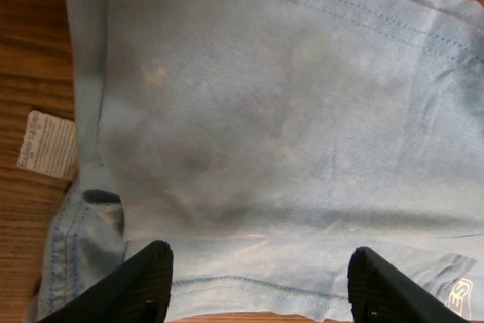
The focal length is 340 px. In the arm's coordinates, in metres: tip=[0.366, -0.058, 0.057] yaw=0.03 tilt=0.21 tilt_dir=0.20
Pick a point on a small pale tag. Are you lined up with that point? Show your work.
Small pale tag: pixel (48, 149)
Going straight down, the gripper lands at: (234, 168)
Gap right in the picture ≈ -0.076 m
Gap up in the picture ≈ 0.010 m
Picture right, in the arm's axes = (cos(yaw), sin(yaw)) = (cos(0.03), sin(0.03)) = (1.000, 0.030)
Picture up, in the arm's axes = (-sin(yaw), cos(yaw)) = (-0.030, 1.000)
Move = gap right × picture right + gap up × picture up = -0.076 × (1.000, 0.030) + 0.010 × (-0.030, 1.000) = (-0.076, 0.008) m
Goal = tip + move = (0.366, -0.058) + (-0.076, 0.008) = (0.290, -0.050) m
Length of the move = √((-0.076)² + 0.008²) = 0.076 m
Lined up (within 0.02 m)? 0.076 ≥ 0.02, so no
